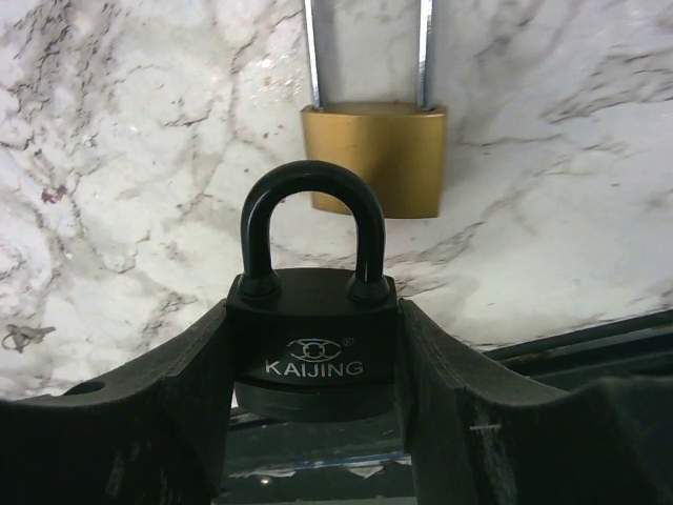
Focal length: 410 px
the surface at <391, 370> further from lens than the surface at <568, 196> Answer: No
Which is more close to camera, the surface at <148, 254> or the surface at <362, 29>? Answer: surface at <362, 29>
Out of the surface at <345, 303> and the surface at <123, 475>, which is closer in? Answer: surface at <123, 475>
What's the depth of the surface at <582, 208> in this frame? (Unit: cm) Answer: 17.2
